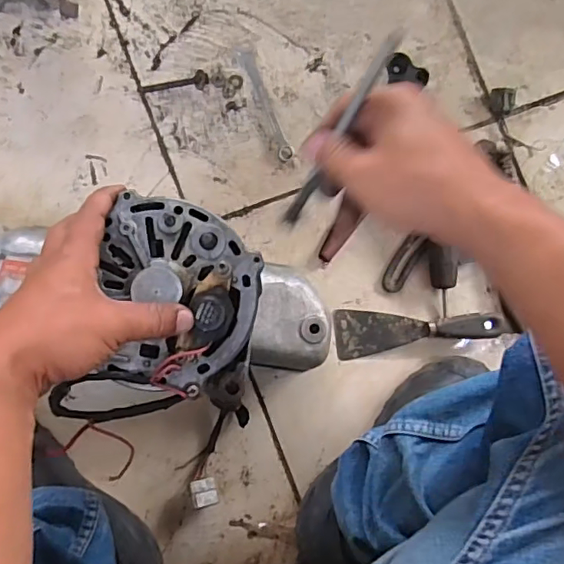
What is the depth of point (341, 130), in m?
0.34
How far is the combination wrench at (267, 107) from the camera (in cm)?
63.2
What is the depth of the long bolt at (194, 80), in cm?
61.4
